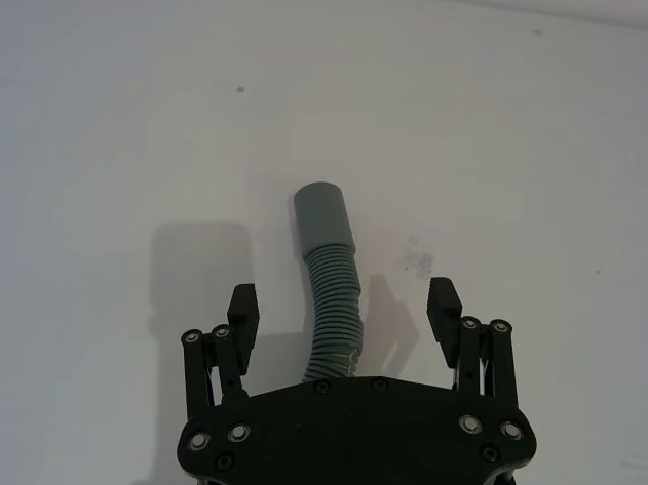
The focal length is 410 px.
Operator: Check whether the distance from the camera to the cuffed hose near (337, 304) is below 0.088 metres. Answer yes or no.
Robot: no
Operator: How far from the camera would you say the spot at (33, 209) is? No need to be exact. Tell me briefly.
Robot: 0.20 metres, roughly.
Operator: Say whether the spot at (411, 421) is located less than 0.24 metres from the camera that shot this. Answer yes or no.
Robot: yes
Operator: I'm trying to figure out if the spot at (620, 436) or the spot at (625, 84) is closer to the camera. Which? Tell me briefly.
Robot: The closer one is the spot at (620, 436).
